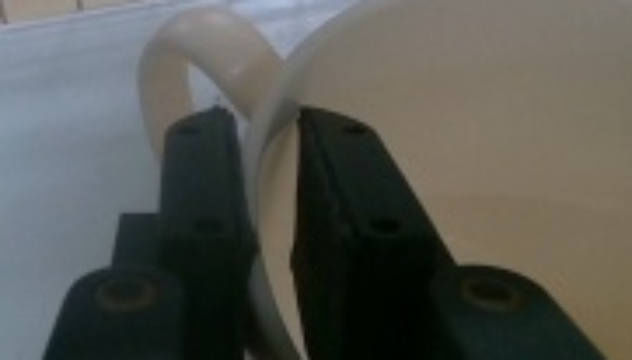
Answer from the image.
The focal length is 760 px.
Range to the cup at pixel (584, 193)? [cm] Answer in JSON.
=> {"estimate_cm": 18.4}
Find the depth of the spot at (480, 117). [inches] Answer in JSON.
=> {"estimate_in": 7.0}
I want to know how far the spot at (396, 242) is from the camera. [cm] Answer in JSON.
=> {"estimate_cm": 7.9}
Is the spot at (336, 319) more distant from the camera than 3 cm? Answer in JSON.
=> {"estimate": true}
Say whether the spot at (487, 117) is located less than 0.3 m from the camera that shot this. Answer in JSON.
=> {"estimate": true}
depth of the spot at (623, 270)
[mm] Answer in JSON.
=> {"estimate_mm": 183}
